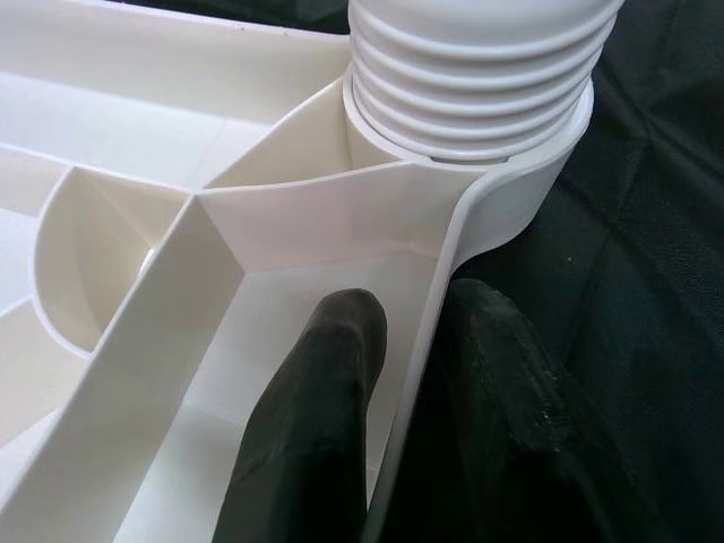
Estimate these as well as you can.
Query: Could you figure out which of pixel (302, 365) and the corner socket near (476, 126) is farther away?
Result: The corner socket near (476, 126).
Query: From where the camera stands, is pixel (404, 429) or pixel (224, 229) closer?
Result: Pixel (404, 429).
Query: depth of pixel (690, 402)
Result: 0.108 m.
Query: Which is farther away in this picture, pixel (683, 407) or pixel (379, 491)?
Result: Pixel (683, 407).
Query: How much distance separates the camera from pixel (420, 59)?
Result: 0.081 m.
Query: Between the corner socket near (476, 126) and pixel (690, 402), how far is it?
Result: 0.082 m.
